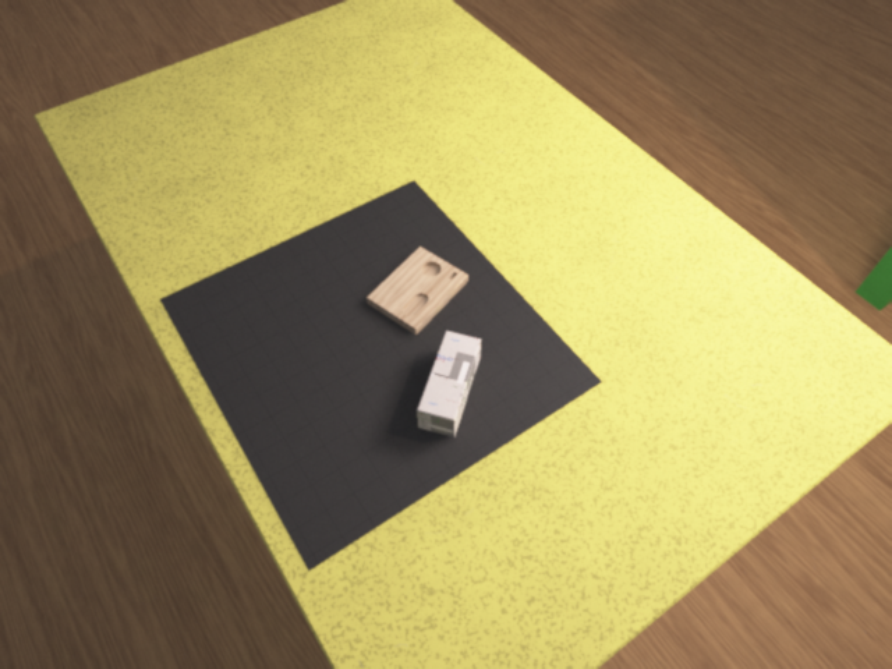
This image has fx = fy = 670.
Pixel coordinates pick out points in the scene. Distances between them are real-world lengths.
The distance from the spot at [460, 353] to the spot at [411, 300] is 9 cm.
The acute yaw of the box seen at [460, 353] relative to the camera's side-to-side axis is 73°.
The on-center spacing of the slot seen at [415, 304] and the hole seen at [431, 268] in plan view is 5 cm.
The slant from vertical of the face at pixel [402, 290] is 90°.
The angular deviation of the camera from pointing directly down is 34°.
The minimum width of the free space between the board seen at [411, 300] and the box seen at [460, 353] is 3 cm.
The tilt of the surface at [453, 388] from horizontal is 0°.
